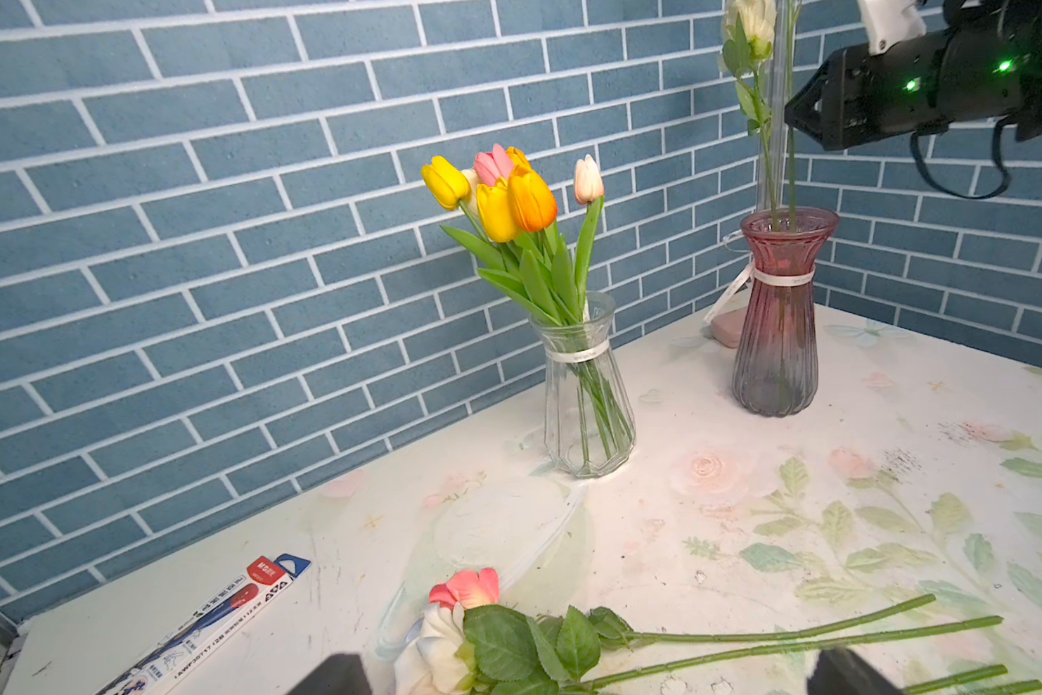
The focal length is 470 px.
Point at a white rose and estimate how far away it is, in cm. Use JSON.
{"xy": [431, 670], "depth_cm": 31.9}
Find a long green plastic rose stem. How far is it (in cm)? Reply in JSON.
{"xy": [984, 620], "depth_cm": 36.2}
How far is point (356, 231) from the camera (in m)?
0.550
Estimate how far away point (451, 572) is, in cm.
46.2
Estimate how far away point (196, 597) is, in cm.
47.8
